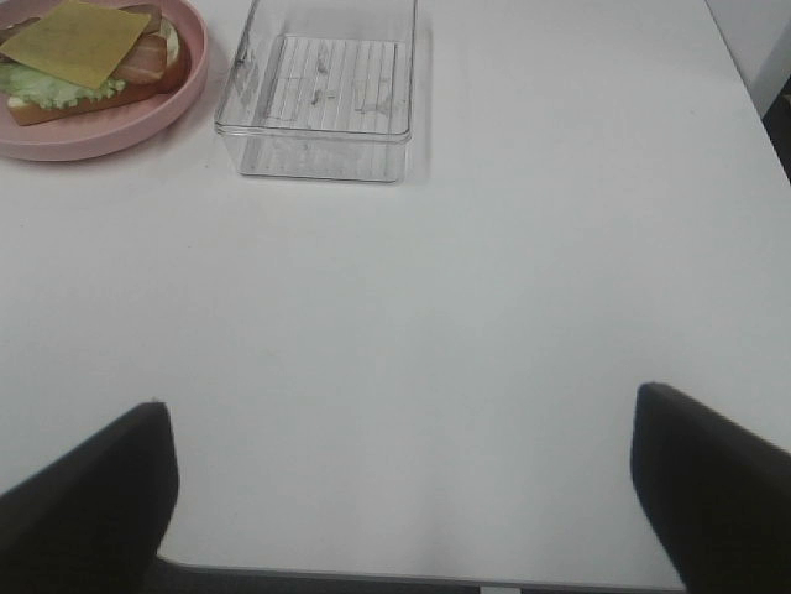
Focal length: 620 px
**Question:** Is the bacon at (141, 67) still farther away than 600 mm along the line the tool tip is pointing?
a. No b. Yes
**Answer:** a.

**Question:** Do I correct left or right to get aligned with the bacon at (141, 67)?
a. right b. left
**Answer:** b.

